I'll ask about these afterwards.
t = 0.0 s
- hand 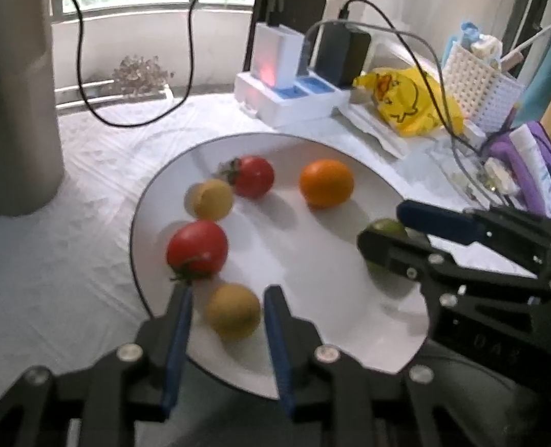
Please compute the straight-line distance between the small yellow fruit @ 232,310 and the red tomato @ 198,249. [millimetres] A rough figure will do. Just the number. 34
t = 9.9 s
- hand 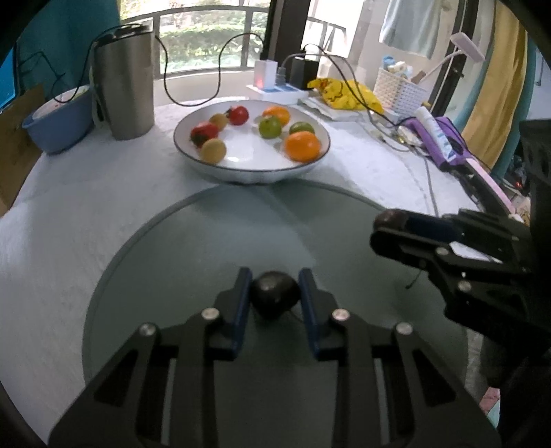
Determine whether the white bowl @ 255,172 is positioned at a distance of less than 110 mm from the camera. No
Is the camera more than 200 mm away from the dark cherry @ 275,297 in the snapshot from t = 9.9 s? No
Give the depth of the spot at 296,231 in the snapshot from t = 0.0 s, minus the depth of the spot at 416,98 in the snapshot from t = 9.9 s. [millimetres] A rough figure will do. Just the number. -135
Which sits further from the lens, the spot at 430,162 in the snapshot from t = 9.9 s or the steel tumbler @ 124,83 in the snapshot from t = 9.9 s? spot at 430,162 in the snapshot from t = 9.9 s
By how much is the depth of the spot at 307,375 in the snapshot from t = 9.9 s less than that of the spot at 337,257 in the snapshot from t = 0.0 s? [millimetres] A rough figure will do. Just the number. 92
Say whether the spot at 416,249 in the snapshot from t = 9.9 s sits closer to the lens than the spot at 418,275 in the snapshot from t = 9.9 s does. Yes
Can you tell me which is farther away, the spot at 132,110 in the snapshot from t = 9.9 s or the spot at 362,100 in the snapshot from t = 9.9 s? spot at 362,100 in the snapshot from t = 9.9 s
